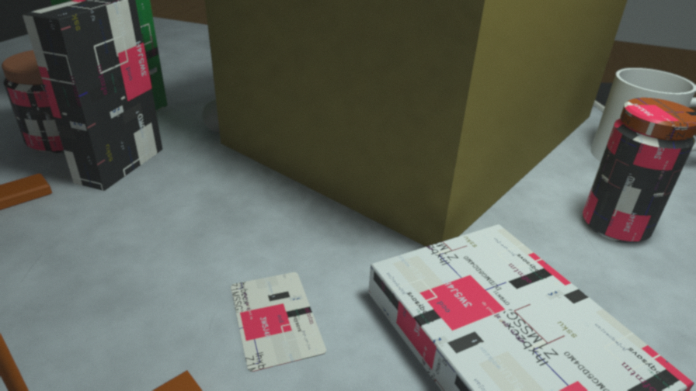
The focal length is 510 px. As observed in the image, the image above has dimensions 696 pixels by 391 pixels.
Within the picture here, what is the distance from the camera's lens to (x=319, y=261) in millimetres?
428

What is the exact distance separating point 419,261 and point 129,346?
21.4 centimetres

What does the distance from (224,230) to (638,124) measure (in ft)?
1.186

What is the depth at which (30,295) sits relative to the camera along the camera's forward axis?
382 millimetres

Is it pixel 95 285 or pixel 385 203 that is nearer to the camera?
pixel 95 285

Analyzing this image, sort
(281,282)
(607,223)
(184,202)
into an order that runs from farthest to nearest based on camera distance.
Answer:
(184,202) → (607,223) → (281,282)

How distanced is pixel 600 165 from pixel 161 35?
80.7cm

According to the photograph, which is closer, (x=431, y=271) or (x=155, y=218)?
(x=431, y=271)

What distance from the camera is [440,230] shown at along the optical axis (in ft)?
1.413

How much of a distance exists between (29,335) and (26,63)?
0.318 m

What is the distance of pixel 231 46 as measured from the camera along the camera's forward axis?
511 millimetres

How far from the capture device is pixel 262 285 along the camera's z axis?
400 mm

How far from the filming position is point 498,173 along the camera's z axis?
0.483 metres

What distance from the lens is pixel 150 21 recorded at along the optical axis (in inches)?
24.25

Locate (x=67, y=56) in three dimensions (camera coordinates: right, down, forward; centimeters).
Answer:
(-23.8, -11.8, 42.9)

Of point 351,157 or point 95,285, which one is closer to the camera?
point 95,285

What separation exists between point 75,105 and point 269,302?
0.256 metres

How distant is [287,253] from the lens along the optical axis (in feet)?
1.426

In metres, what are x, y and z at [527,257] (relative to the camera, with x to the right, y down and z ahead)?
(0.140, 0.048, 0.394)

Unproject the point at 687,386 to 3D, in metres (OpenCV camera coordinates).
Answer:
(0.201, 0.113, 0.299)

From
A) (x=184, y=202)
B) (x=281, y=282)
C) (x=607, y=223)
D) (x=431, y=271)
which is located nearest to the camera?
(x=431, y=271)

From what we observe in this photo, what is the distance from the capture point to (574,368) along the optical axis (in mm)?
307

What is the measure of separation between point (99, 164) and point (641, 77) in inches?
23.66
